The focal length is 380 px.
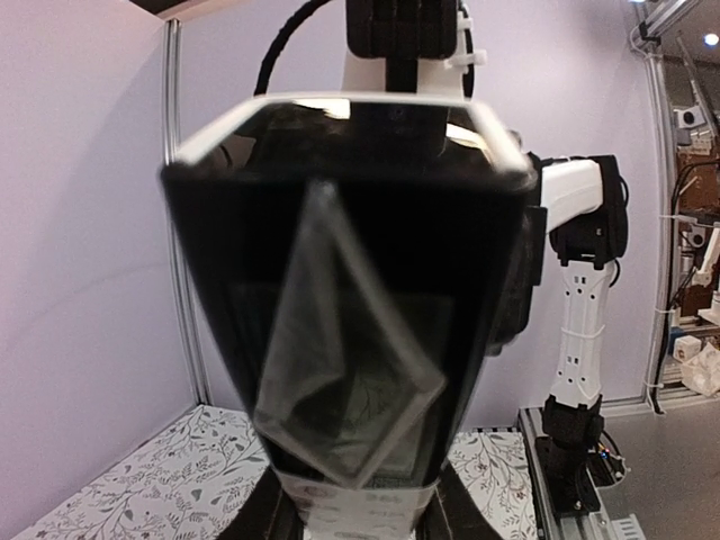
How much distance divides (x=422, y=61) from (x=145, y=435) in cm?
82.7

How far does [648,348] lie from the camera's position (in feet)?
2.007

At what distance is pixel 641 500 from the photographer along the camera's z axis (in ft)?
1.211

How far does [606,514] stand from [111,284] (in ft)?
2.958

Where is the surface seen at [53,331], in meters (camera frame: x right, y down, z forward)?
(-0.499, 0.109, 0.490)

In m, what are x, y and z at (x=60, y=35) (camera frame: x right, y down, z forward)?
(-0.527, -0.408, 0.455)

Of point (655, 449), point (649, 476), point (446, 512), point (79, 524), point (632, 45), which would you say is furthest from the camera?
point (632, 45)

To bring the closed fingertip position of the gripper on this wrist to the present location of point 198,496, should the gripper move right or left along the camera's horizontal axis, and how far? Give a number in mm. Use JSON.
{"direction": "left", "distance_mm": 249}

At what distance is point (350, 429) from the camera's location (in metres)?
0.053

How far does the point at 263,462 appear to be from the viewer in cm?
59.2

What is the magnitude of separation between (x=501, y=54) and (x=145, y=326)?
88.1cm

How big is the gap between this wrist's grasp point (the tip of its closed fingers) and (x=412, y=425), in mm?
52

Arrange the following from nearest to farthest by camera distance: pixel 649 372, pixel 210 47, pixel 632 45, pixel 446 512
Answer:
pixel 446 512 → pixel 632 45 → pixel 649 372 → pixel 210 47

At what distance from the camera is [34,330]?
1.485ft

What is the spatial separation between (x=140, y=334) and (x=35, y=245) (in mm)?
296

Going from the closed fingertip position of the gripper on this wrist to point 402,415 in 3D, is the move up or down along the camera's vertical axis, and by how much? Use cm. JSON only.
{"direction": "up", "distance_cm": 3.1}

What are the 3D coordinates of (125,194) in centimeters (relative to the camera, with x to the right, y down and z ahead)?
(-46.6, -14.3, 67.0)

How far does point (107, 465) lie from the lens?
0.547m

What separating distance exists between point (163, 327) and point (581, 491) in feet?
2.770

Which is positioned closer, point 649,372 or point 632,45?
point 632,45

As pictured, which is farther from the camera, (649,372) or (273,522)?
(649,372)

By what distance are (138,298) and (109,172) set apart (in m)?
0.262

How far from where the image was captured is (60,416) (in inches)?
18.61

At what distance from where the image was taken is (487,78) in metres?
0.614

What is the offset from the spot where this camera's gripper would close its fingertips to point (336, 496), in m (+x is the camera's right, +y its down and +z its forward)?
(-0.004, -0.006, -0.027)

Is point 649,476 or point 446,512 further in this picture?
point 649,476

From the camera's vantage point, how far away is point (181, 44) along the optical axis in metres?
0.748
